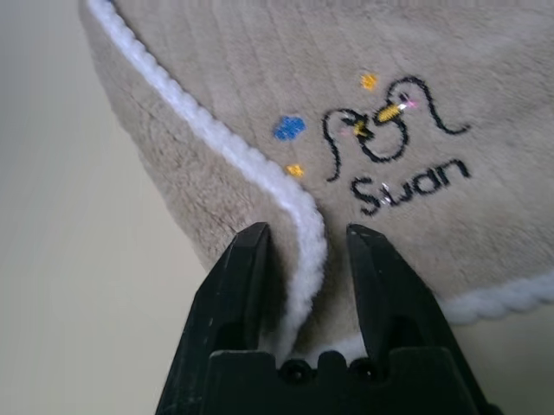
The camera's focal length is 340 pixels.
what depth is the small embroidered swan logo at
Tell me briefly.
Depth: 11.9 centimetres.
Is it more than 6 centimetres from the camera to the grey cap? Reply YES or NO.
I don't see a grey cap.
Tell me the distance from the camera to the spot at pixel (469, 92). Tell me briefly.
About 11.4 centimetres.
